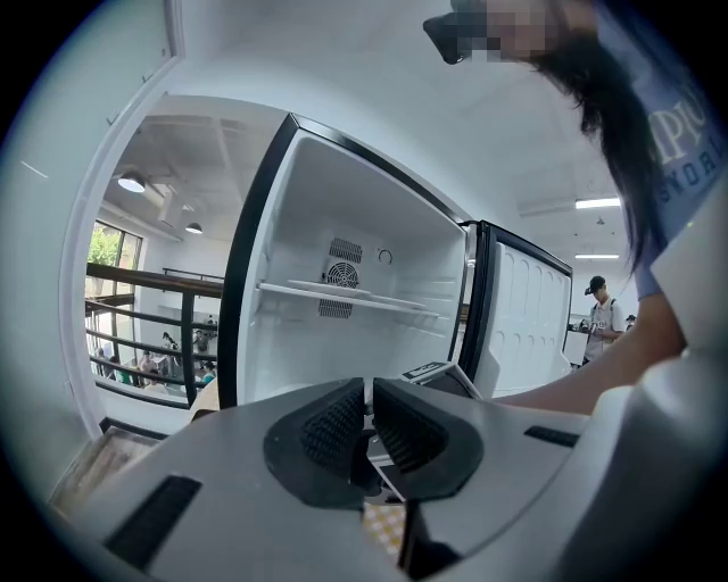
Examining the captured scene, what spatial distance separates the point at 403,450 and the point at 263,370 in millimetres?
370

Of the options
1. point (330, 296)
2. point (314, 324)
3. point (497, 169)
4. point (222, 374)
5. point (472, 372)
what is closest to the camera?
point (222, 374)

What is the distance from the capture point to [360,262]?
1.487ft

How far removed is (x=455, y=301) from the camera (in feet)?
1.16

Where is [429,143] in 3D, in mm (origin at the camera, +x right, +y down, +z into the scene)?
(673, -1593, 1438)

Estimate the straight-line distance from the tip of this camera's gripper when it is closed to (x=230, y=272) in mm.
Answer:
160

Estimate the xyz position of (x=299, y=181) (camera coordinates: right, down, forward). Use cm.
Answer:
(-10.6, -17.7, 23.6)

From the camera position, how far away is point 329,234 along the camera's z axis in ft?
1.31

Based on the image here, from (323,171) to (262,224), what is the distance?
13.6 centimetres

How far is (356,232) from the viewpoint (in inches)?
16.79

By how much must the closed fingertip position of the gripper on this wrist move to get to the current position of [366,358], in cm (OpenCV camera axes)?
(-0.7, 13.8, 36.5)

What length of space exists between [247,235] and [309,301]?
258mm

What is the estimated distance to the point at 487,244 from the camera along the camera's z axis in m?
0.32

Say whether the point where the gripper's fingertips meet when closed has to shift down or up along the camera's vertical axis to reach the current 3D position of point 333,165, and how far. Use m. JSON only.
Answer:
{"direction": "up", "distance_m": 0.235}

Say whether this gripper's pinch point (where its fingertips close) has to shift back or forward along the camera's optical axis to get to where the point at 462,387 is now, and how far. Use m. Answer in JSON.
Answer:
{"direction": "forward", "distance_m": 0.064}

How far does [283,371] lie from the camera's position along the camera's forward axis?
358 millimetres

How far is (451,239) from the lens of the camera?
36.6 centimetres

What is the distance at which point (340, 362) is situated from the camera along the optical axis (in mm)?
435

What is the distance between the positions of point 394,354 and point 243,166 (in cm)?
439.3

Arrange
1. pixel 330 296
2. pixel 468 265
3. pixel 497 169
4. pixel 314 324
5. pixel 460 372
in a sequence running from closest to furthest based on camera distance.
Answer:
pixel 460 372 → pixel 330 296 → pixel 468 265 → pixel 314 324 → pixel 497 169

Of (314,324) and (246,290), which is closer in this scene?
(246,290)

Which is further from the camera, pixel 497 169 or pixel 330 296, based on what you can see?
pixel 497 169

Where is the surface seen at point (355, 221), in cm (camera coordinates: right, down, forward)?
(-2.5, -16.3, 37.4)

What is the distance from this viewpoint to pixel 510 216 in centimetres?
255.8

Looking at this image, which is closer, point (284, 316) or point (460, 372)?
point (460, 372)

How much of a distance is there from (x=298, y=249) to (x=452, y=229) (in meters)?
0.34

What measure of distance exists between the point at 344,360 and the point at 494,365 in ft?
1.19
